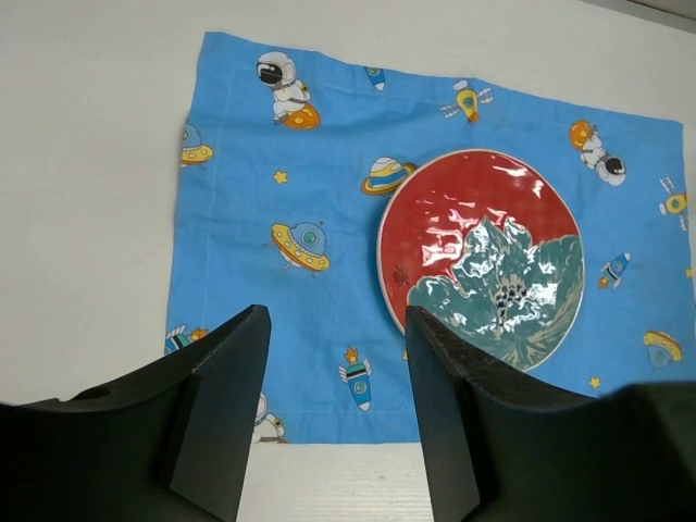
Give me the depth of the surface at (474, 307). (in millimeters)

Roughly 399 mm

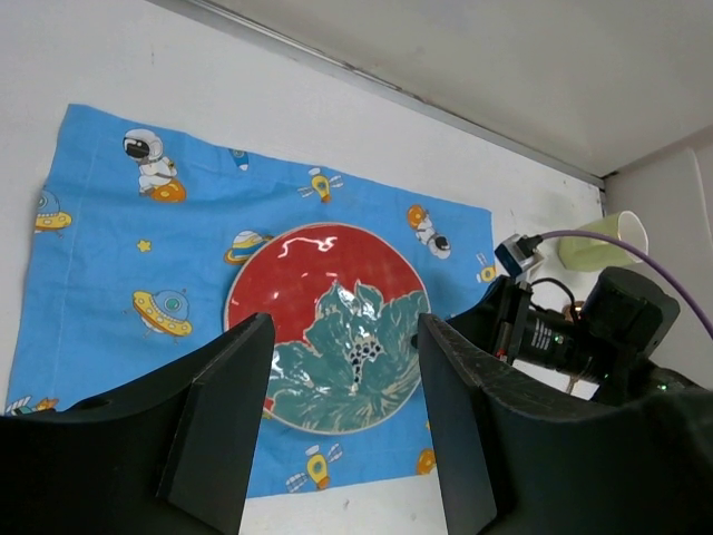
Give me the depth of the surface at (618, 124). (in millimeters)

Roughly 731 mm

